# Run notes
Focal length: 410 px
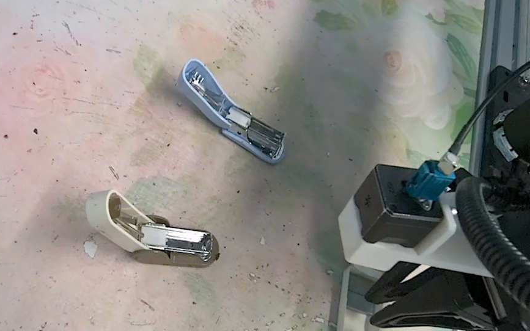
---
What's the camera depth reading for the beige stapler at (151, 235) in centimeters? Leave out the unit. 29.1
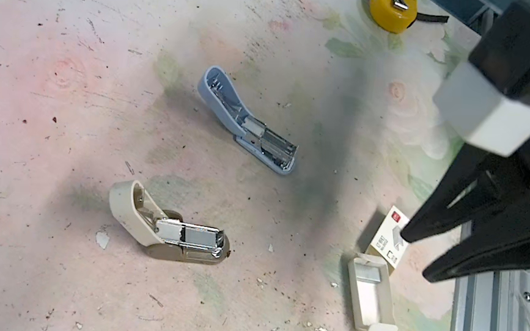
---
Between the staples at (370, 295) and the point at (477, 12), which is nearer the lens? staples at (370, 295)
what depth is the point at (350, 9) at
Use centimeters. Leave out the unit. 55.9
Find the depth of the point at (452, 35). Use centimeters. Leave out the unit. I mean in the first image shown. 56.2
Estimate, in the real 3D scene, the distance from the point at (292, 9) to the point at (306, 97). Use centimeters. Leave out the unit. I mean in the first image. 10.8
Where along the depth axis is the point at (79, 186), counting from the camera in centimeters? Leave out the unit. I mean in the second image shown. 29.4
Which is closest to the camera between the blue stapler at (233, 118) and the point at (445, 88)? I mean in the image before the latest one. blue stapler at (233, 118)
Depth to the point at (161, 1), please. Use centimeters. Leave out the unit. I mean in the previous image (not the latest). 41.8
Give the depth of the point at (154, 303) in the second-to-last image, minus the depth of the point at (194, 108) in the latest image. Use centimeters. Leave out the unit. -9.4
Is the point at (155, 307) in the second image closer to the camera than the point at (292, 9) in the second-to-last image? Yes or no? Yes
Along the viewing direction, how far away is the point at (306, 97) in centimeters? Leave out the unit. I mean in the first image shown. 43.0
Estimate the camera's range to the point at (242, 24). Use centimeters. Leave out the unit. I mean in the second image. 46.0
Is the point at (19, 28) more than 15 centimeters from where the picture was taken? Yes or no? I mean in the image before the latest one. Yes
